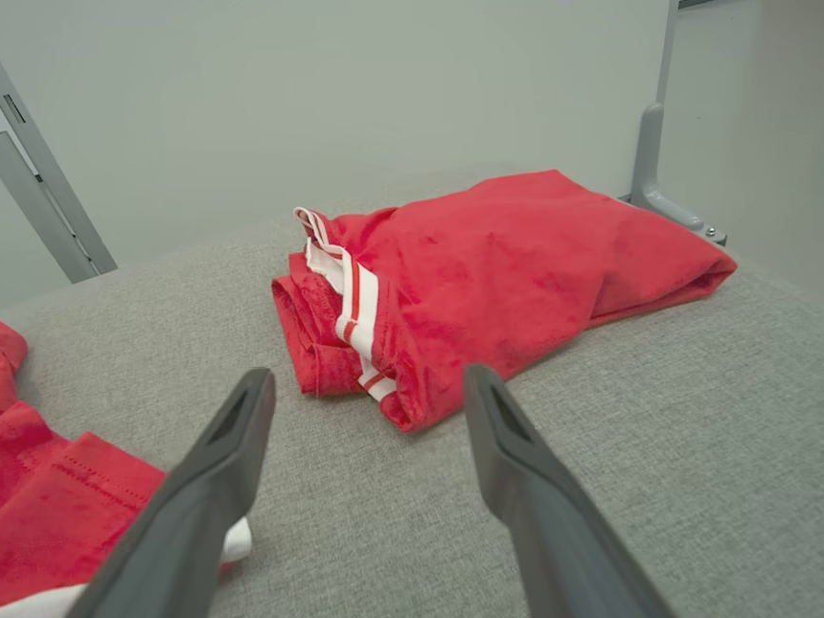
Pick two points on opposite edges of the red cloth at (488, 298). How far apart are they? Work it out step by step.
Physical size ≈ 23.3 cm
Edges: (284, 330), (733, 261)
Size in pixels = √((733 − 284)² + (330 − 261)²) = 454 px
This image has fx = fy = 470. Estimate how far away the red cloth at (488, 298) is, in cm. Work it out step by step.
Distance = focal length × physical size ÷ size in pixels = 470 × 23.3 ÷ 454 = 24.1 cm
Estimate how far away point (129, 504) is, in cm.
18.8
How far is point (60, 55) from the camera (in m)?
0.573
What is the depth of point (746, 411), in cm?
18.2
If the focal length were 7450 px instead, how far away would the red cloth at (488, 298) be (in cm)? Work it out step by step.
Distance = focal length × physical size ÷ size in pixels = 7450 × 23.3 ÷ 454 = 382.3 cm
